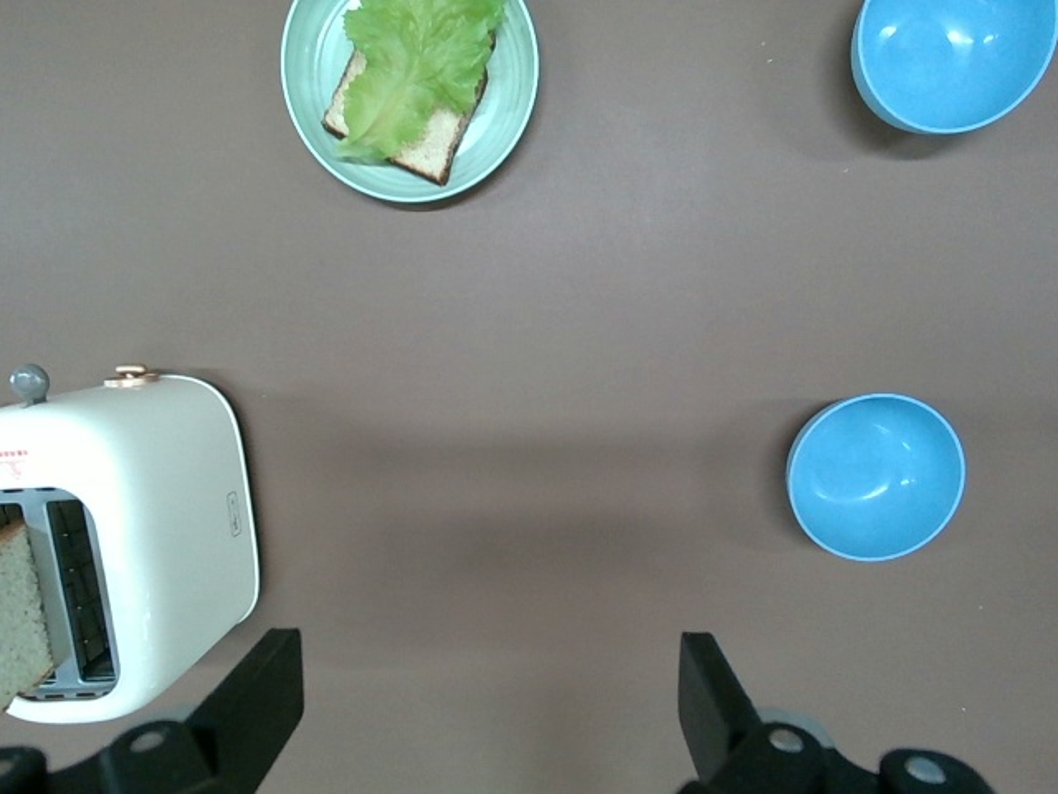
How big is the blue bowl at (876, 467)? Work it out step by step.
Actual size: about 13.4 cm
Opposite edges: (876, 394), (876, 559)
Apparent size = 559 - 394 = 165 px
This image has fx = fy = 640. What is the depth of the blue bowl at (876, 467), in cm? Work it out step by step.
Distance = focal length * actual size / apparent size = 640 * 13.4 / 165 = 52.0 cm
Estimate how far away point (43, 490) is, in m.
0.410
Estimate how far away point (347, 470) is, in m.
0.568
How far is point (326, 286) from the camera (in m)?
0.540
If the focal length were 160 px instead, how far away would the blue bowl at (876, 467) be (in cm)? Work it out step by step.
Distance = focal length * actual size / apparent size = 160 * 13.4 / 165 = 13.0 cm
